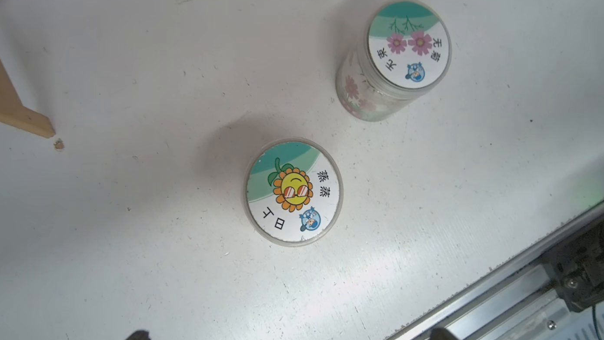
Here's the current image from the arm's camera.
### distance gripper fingertips→the jar at (396, 65) in cm?
23.0

### What's the approach distance from the fingertips to the sunflower-printed lid at (295, 184) in cm?
14.6

### Can you see if the sunflower-printed lid at (295, 184) is left of the fingertips? Answer yes or no.
no

